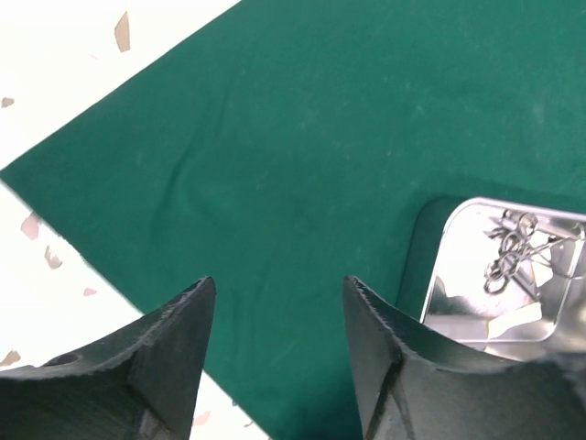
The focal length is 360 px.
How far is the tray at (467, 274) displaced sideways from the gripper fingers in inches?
Right: 6.8 inches

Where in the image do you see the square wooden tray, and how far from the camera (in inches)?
Not in frame

